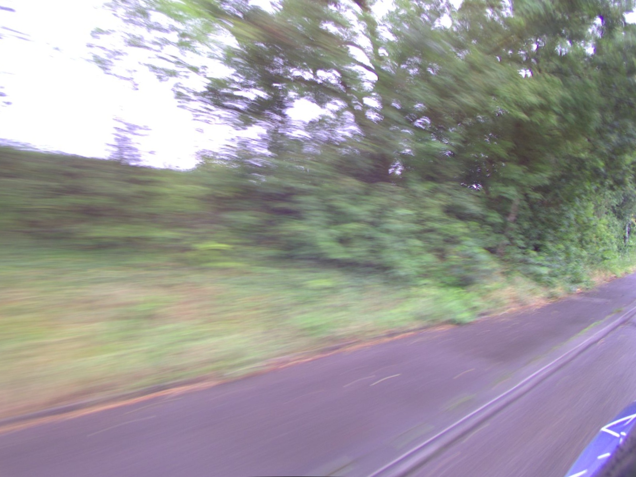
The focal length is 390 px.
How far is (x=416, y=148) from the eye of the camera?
777 cm

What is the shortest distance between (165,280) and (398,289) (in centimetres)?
381

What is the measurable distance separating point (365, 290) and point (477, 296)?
82.9 inches

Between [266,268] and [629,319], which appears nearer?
[266,268]

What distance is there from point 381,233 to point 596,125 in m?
6.36

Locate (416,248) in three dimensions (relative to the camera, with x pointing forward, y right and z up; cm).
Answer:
(717, 175, -17)

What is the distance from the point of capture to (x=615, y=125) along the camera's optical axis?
10.3 m

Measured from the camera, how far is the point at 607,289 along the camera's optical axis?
11.4 metres

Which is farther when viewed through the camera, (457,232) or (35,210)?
(457,232)

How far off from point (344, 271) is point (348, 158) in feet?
7.22

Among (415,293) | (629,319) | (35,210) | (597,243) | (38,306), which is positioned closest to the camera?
(38,306)

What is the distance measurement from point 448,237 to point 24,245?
7907 millimetres

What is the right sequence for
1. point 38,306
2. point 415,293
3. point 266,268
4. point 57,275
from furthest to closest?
point 415,293, point 266,268, point 57,275, point 38,306

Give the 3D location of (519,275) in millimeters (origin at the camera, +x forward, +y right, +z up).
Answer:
(9186, 4542, -796)

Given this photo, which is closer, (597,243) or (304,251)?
(304,251)

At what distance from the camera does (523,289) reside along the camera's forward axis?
29.2 feet

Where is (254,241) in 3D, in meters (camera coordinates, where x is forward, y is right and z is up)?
(5.93, -0.96, -0.05)

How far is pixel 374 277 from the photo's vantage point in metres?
6.64

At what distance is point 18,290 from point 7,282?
124mm

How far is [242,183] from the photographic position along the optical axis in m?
6.23

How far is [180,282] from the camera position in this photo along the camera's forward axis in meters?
4.63

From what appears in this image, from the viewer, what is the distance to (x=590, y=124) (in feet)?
30.1

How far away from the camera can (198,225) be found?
17.3 ft
